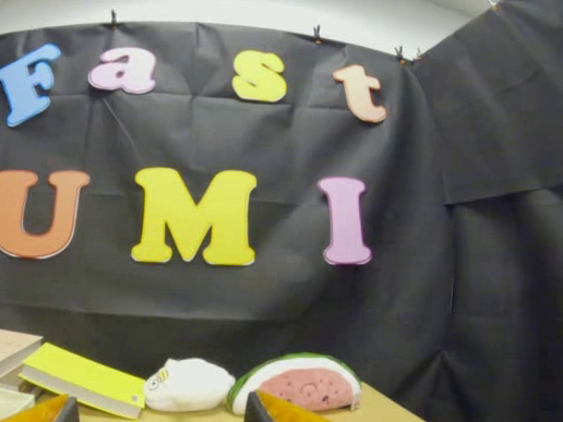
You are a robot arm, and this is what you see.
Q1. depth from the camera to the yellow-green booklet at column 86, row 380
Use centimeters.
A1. 51.9

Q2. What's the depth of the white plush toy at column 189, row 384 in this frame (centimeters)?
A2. 59.7

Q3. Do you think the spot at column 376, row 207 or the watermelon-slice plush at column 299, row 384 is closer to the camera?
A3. watermelon-slice plush at column 299, row 384

